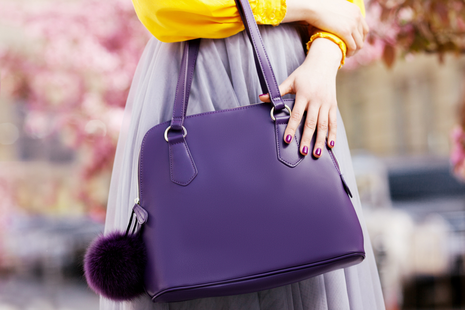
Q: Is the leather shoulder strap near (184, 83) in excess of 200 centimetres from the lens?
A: No
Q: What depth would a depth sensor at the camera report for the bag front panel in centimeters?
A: Approx. 90.6 centimetres
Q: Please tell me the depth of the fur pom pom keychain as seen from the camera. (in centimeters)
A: Approx. 88.6 centimetres
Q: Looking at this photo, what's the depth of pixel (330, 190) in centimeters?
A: Approx. 92.6 centimetres
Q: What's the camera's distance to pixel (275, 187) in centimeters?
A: Approx. 91.2 centimetres
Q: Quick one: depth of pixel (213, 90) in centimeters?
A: Approx. 101.8 centimetres
